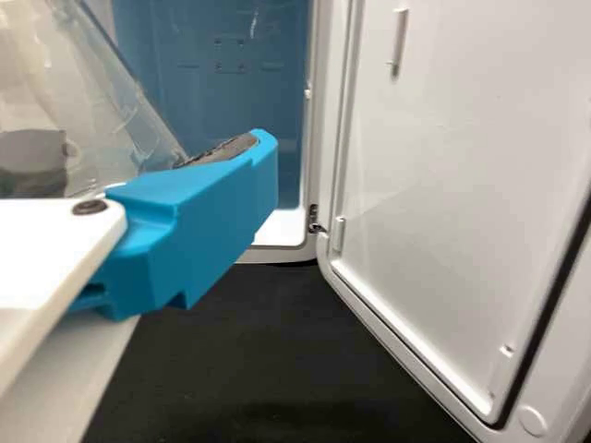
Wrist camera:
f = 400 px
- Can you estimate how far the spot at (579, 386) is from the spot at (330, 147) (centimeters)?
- roughly 25.6 centimeters
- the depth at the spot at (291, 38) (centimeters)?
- 53.2 centimeters from the camera.
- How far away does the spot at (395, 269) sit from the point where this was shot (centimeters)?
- Roughly 32.0 centimeters.
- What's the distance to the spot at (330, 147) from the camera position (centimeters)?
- Approximately 37.6 centimeters.
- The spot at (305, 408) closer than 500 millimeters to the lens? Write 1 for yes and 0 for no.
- 1
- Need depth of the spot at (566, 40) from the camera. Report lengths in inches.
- Around 7.1 inches.
